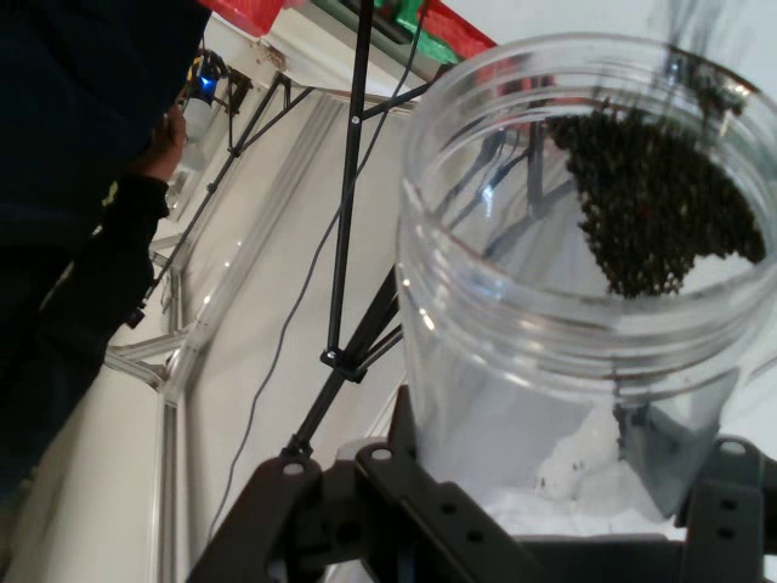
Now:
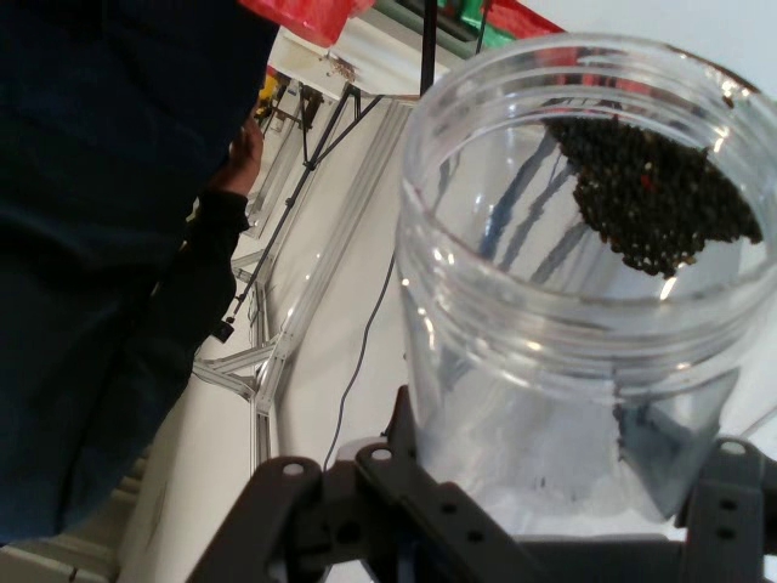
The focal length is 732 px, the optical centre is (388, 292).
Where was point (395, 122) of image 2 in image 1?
[325, 114]
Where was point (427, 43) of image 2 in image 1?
[362, 41]
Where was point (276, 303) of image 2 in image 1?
[191, 290]
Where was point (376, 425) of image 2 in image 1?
[292, 420]
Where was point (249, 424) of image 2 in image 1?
[156, 414]
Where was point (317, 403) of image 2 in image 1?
[229, 396]
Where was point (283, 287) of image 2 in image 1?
[200, 273]
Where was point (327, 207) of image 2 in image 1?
[250, 195]
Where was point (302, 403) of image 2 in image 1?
[214, 395]
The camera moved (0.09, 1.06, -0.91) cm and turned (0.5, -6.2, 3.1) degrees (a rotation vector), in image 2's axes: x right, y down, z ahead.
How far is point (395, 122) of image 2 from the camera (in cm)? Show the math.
Same point in image 1: (325, 114)
Lens distortion: small
Corrected for the turn = (325, 114) rotated by (-0.5, 6.2, -3.1) degrees = (395, 123)
Shift in y = 123 - 122 = 1 px, too small to triangulate
Depth: about 309.0 cm
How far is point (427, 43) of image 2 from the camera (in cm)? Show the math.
Same point in image 1: (362, 41)
Lens distortion: small
Corrected for the turn = (362, 41) rotated by (-0.5, 6.2, -3.1) degrees = (428, 47)
Shift in y = 47 - 43 = 4 px, too small to triangulate
Depth: about 92.3 cm
